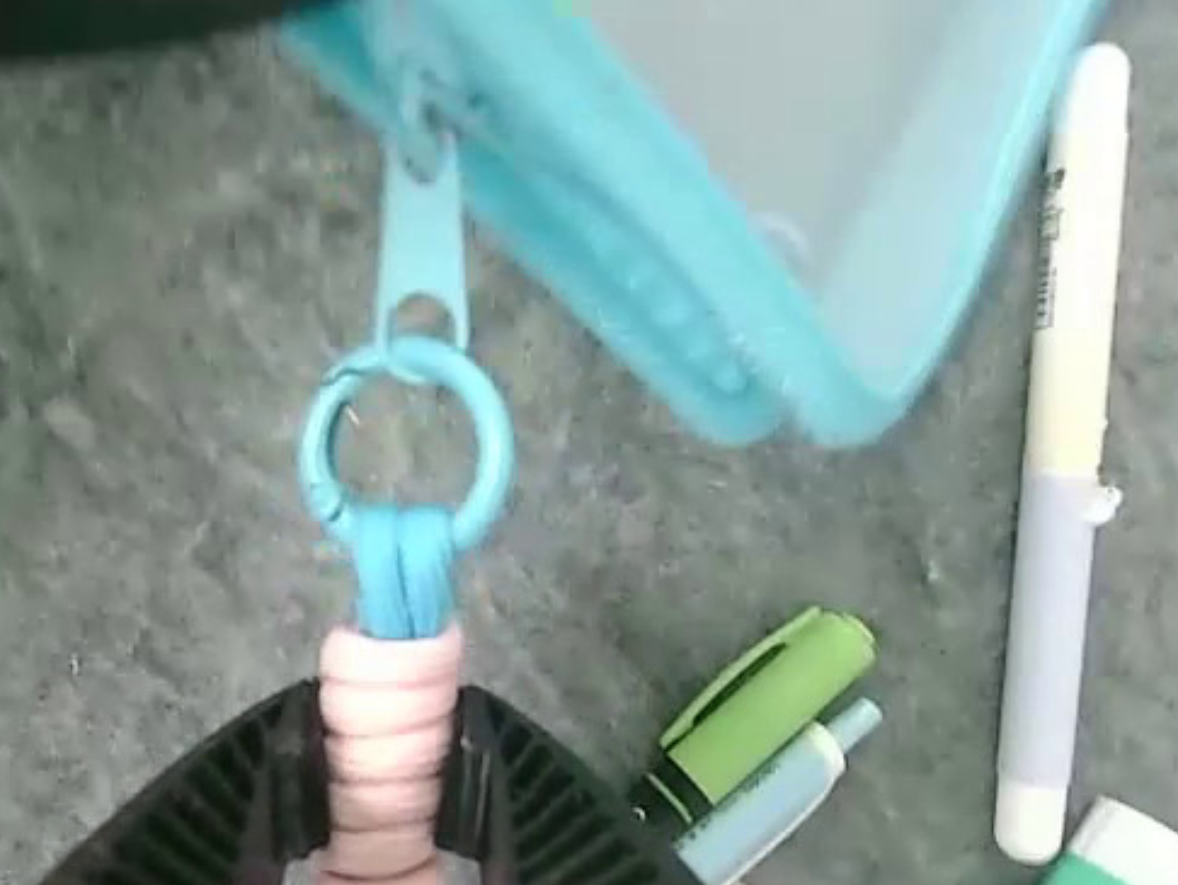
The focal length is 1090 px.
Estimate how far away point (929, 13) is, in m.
0.183
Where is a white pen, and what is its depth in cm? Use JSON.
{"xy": [1060, 442], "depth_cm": 18.7}
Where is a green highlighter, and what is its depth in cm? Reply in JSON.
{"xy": [757, 701], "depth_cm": 18.5}
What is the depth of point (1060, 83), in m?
0.187
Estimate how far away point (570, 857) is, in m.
0.104
